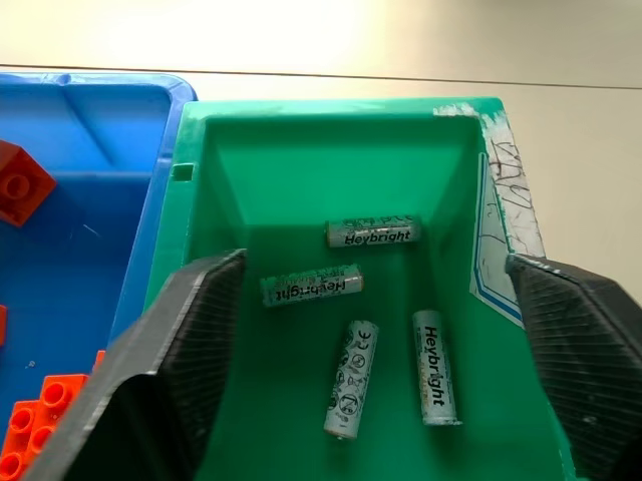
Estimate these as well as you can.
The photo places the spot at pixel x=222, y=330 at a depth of 0.078 metres.
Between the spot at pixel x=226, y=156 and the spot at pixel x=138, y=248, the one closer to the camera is the spot at pixel x=138, y=248.
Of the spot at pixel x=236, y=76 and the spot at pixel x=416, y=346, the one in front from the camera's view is the spot at pixel x=416, y=346.
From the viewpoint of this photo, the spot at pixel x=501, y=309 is 0.136 metres away.
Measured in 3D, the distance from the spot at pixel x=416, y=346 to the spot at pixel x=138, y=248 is 0.125 metres.
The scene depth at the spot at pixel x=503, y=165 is 0.143 metres.
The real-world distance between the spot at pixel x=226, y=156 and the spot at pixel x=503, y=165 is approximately 0.108 metres.
